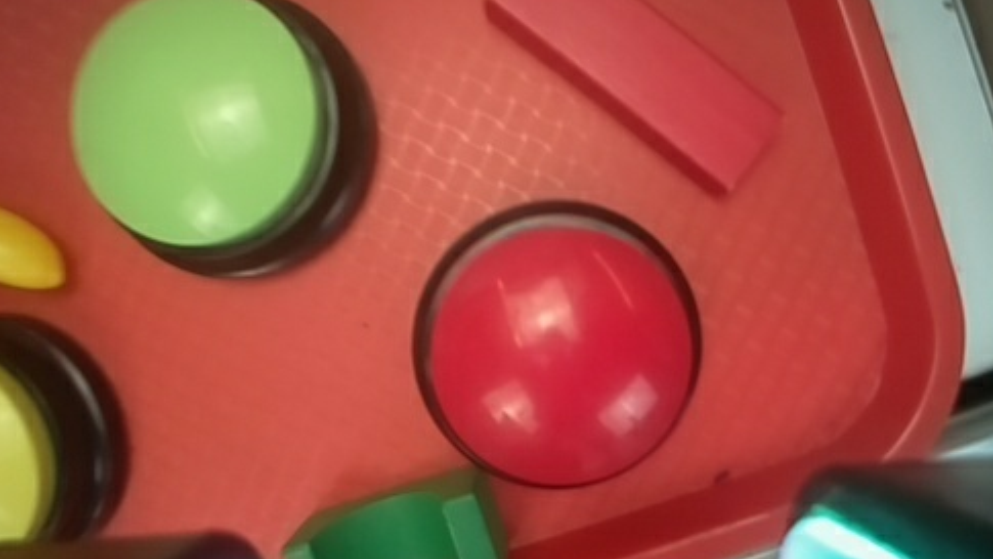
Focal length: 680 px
For moving the red button at (557, 340) to the green block at (435, 531), state the direction in the image: up or down.
(a) down (b) up
a
From this view, does the red button at (557, 340) appear narrower than 10 cm?
(a) Yes (b) No
a
